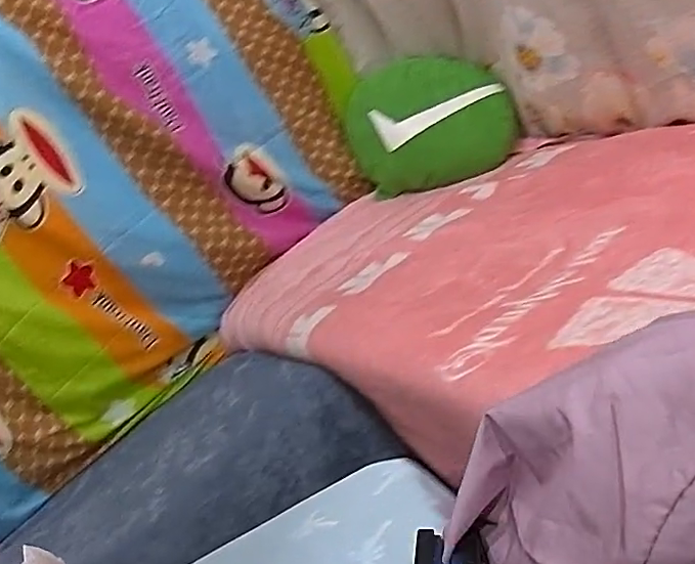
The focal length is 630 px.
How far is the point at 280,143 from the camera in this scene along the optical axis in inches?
49.87

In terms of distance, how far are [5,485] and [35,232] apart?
0.442m

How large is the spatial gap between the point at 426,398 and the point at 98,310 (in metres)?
0.684

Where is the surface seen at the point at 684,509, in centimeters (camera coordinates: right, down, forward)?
(4.5, 2.9, 7.2)

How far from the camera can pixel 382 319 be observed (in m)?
0.802

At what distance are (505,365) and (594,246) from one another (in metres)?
0.223

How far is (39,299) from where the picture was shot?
1.009 metres

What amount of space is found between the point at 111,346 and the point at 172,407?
0.164 m

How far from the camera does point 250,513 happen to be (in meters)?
0.812

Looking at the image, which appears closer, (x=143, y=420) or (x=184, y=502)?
(x=184, y=502)

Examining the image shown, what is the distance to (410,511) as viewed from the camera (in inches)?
20.52

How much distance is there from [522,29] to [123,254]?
0.817 meters

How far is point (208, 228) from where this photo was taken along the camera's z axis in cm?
118.5

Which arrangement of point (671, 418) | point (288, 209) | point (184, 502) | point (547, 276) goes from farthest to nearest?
point (288, 209) > point (184, 502) > point (547, 276) > point (671, 418)

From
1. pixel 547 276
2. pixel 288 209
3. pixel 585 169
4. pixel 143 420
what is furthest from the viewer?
pixel 288 209

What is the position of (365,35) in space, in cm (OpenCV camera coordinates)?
(2.5, -54.6, 132.7)

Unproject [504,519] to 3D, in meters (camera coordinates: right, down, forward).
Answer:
(0.026, 0.040, 0.099)

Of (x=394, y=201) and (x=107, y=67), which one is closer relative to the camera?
(x=107, y=67)

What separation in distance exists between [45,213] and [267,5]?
0.601 meters

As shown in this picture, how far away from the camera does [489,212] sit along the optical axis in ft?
3.207

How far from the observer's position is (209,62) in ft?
3.835

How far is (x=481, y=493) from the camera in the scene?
10.1cm

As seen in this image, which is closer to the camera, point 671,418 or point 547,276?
point 671,418
